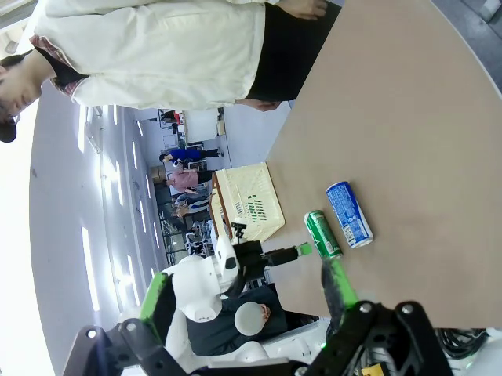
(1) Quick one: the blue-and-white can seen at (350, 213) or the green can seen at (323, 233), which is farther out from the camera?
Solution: The green can.
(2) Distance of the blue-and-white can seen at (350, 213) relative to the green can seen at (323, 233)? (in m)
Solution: 0.157 meters.
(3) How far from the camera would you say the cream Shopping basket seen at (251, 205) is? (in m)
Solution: 0.990 meters.
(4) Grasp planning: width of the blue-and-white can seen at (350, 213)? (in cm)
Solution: 5.0 centimeters.
